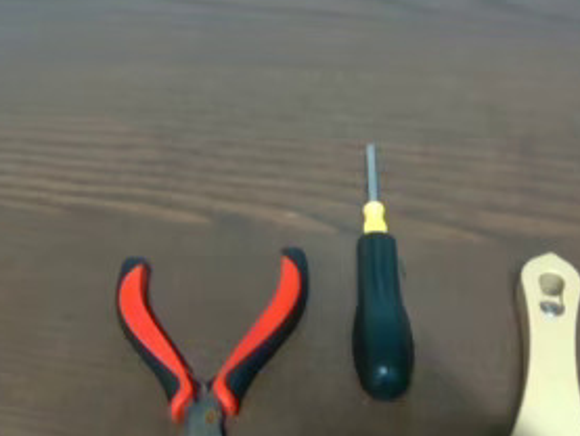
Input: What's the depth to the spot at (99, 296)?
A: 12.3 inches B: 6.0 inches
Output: A: 12.3 inches
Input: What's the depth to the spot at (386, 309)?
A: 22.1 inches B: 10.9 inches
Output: B: 10.9 inches
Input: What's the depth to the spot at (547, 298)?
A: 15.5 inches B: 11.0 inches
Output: B: 11.0 inches
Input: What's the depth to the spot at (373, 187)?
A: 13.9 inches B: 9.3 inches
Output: A: 13.9 inches
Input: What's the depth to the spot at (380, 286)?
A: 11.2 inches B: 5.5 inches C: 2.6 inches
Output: A: 11.2 inches
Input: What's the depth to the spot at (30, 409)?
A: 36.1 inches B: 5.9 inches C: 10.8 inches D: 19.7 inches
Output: C: 10.8 inches
